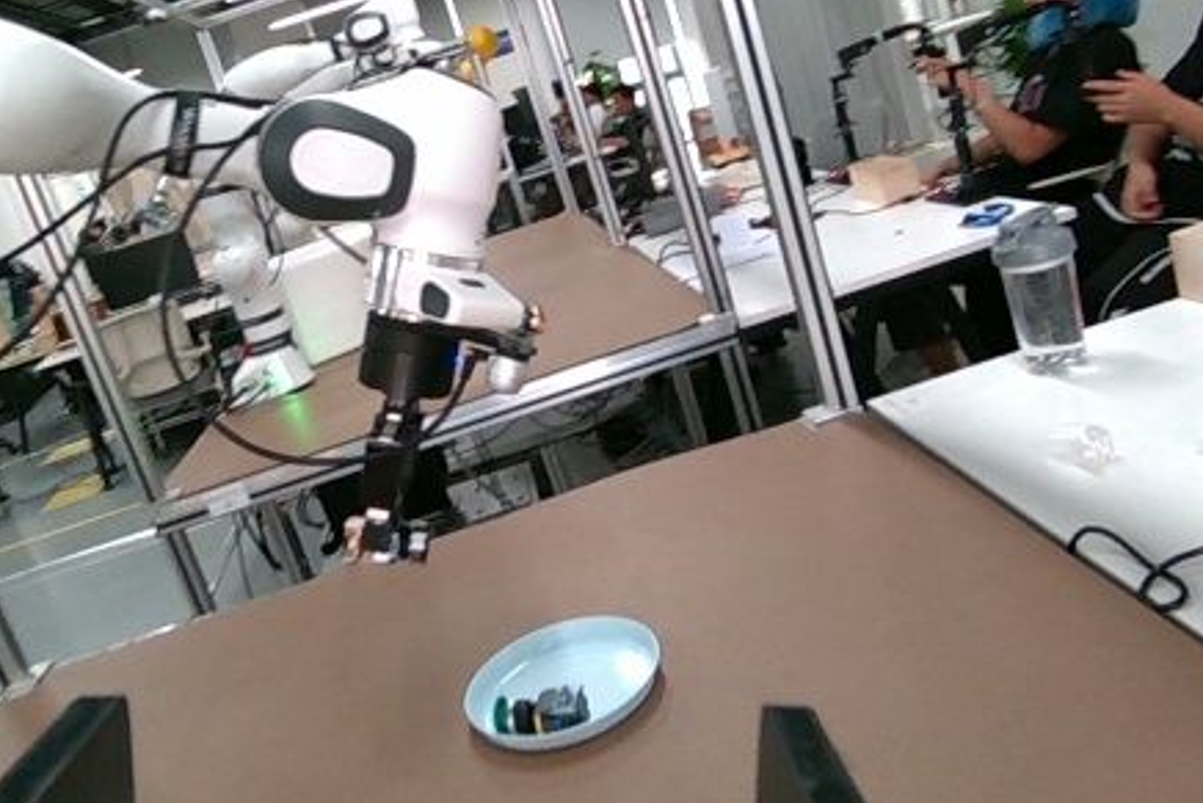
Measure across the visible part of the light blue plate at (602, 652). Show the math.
Actual size ≈ 18.2 cm
Edge pixels: (467, 717), (658, 653)
Size in pixels = √((658 − 467)² + (717 − 653)²) = 201 px
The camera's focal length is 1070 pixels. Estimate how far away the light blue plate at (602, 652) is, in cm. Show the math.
Depth = focal length × actual size ÷ size in pixels = 1070 × 18.2 ÷ 201 = 96.9 cm
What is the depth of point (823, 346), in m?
1.405
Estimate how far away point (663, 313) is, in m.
2.295
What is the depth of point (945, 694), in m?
0.811
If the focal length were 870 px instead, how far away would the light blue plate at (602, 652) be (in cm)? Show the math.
Depth = focal length × actual size ÷ size in pixels = 870 × 18.2 ÷ 201 = 78.8 cm
